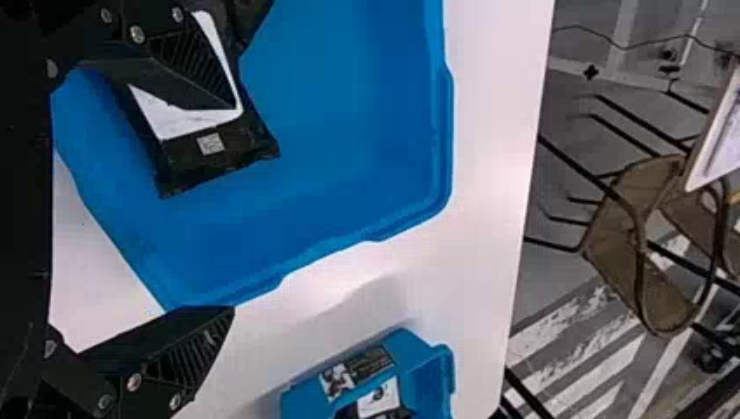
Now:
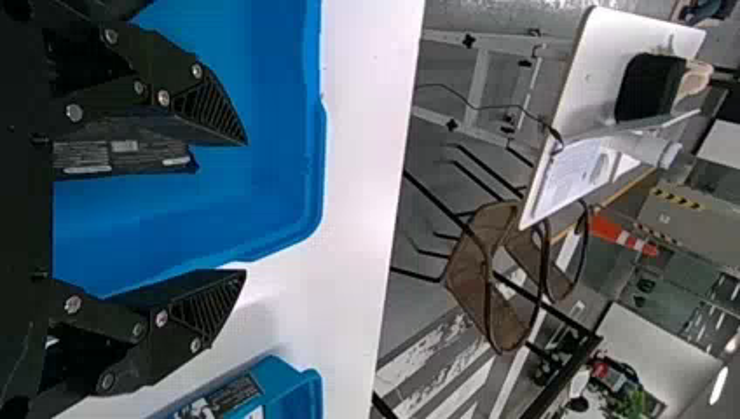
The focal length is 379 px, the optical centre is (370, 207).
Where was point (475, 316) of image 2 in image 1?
[622, 291]
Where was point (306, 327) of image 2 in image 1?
[435, 301]
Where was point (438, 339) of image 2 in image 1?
[574, 312]
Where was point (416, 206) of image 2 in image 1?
[545, 170]
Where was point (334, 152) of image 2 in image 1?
[460, 121]
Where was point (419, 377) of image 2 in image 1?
[552, 351]
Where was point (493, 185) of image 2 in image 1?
[645, 139]
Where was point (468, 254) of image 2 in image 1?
[612, 220]
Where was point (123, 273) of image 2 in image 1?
[269, 254]
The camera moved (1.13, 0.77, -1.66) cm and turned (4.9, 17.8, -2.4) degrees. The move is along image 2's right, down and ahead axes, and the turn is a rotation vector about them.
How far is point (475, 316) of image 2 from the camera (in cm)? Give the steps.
Same point in image 1: (622, 291)
Lens distortion: small
With the camera's turn undone = (622, 291) rotated by (-4.9, -17.8, 2.4) degrees = (477, 319)
Disparity in y = 319 - 316 = 3 px, too small to triangulate
Depth ≈ 157.2 cm
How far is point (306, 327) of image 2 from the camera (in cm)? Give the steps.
Same point in image 1: (435, 301)
Lens distortion: small
With the camera's turn undone = (435, 301) rotated by (-4.9, -17.8, 2.4) degrees = (312, 336)
Disparity in y = 336 - 327 = 9 px, too small to triangulate
Depth ≈ 53.6 cm
